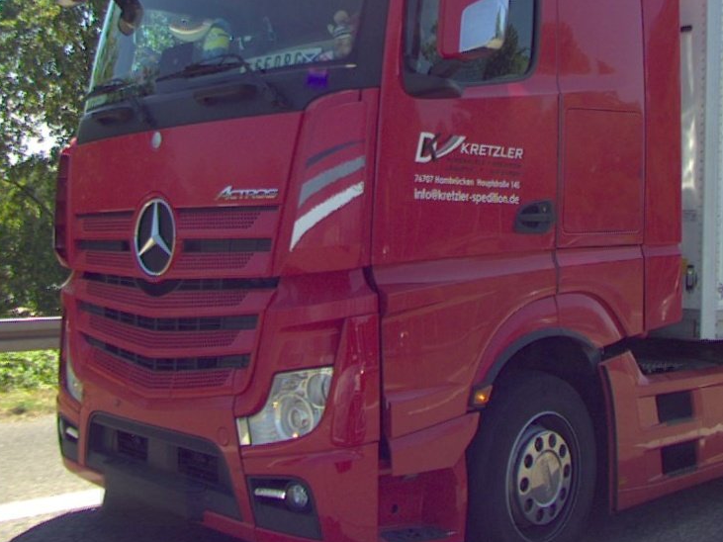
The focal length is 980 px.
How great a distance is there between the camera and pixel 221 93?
5.20m

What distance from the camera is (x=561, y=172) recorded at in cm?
467

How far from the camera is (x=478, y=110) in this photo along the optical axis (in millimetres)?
4306

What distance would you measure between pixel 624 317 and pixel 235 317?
1990 mm

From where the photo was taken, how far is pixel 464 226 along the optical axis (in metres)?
4.25

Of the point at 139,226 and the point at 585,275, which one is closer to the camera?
the point at 585,275

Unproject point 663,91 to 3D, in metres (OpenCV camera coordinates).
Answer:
(1.58, -0.91, 5.29)

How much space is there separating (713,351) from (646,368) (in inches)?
51.9

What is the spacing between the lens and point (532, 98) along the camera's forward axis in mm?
4527

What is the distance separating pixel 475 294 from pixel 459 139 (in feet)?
2.10

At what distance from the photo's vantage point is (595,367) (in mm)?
5028

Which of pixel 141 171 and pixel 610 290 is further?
pixel 141 171

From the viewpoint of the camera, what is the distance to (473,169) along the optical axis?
14.1 ft

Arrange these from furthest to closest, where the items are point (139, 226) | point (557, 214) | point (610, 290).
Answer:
1. point (139, 226)
2. point (610, 290)
3. point (557, 214)

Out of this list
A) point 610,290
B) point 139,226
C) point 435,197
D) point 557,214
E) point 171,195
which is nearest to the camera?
point 435,197

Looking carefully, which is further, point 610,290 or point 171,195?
point 171,195

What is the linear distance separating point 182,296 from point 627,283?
7.66 feet

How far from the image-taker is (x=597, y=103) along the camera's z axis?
4894mm

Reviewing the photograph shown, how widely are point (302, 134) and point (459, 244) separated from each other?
3.02 feet

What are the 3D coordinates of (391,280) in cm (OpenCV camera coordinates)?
(12, 4, 426)

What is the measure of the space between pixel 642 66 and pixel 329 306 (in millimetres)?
2103

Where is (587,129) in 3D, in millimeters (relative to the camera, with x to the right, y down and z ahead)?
(1084, -660, 4829)

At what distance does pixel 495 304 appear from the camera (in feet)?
14.3
